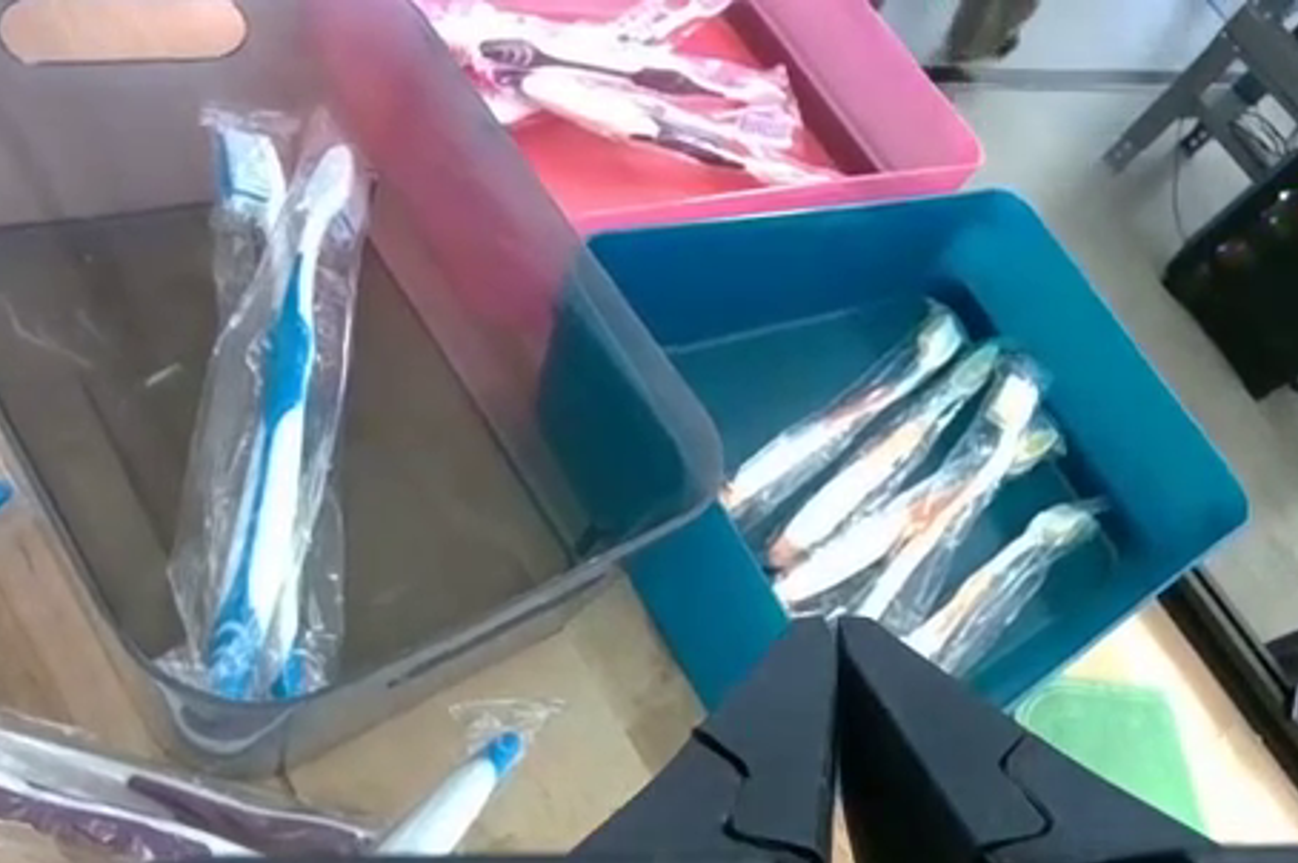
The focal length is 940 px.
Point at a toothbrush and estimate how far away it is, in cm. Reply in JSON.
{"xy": [264, 570], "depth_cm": 21.6}
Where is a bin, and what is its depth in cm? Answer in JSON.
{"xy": [530, 444], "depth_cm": 30.9}
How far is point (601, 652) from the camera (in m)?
0.287
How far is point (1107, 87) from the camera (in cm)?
316.1
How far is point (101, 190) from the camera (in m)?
0.270
